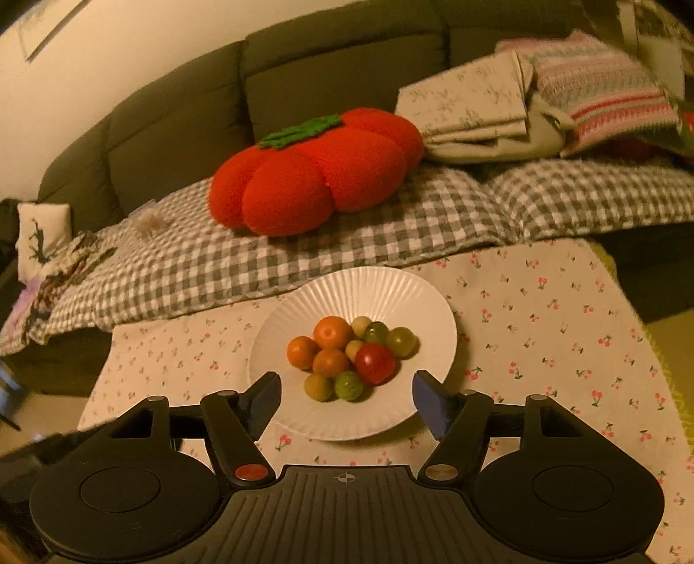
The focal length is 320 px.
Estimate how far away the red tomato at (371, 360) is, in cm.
30.4
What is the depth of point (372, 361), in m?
0.296
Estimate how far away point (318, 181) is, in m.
0.400
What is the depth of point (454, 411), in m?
0.090
